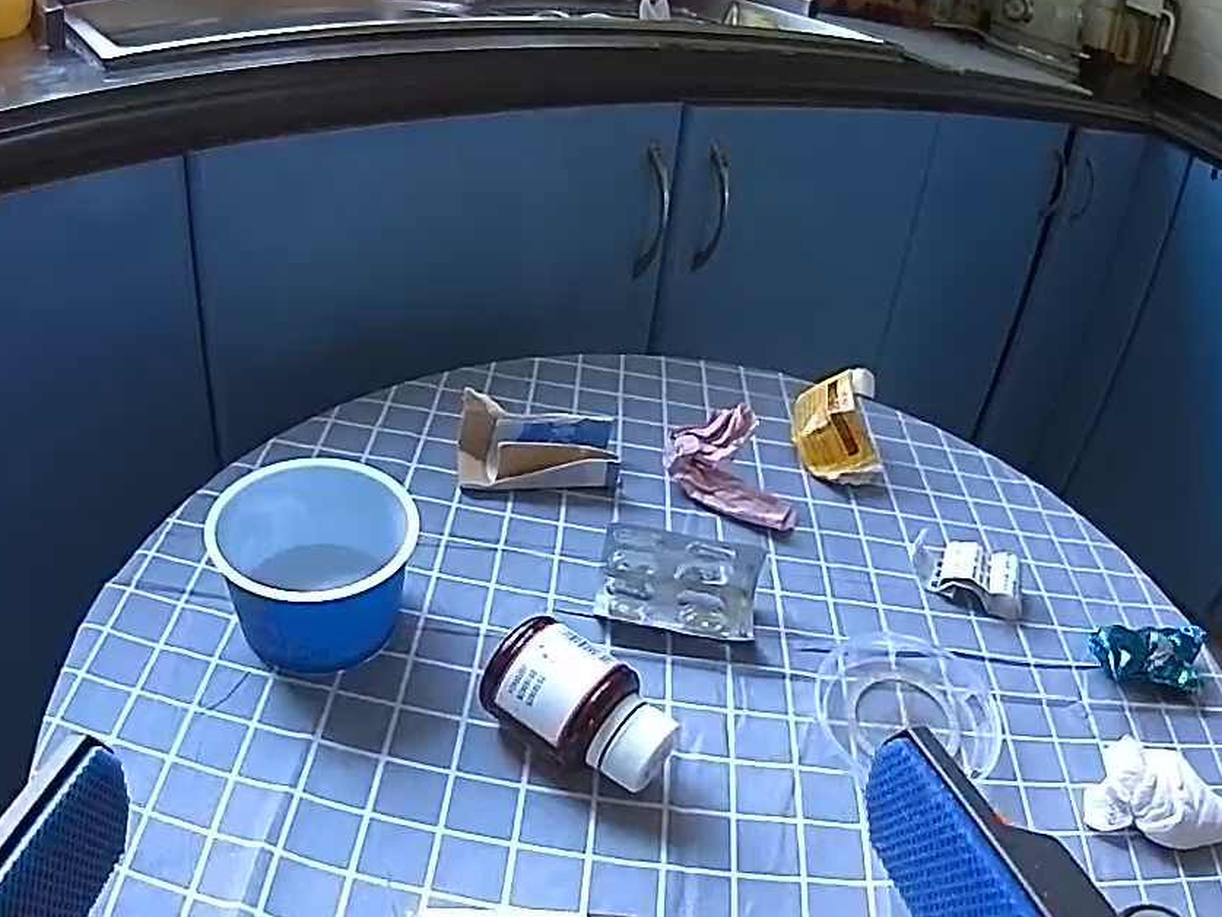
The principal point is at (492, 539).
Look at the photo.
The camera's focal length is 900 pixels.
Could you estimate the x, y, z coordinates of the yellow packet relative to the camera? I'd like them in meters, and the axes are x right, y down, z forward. (0.190, -0.050, 0.491)
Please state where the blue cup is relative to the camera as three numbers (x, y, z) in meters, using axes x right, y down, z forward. (-0.083, 0.017, 0.398)
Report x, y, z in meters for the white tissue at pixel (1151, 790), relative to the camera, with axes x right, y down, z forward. (0.279, 0.122, 0.294)
